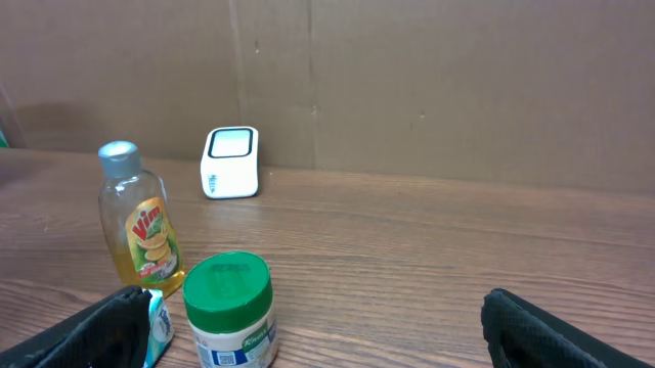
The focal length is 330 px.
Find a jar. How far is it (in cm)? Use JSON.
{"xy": [228, 287], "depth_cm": 24.6}
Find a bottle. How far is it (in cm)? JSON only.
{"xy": [139, 233], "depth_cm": 30.9}
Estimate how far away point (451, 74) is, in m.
0.530
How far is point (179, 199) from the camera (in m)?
0.550
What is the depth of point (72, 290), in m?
0.360
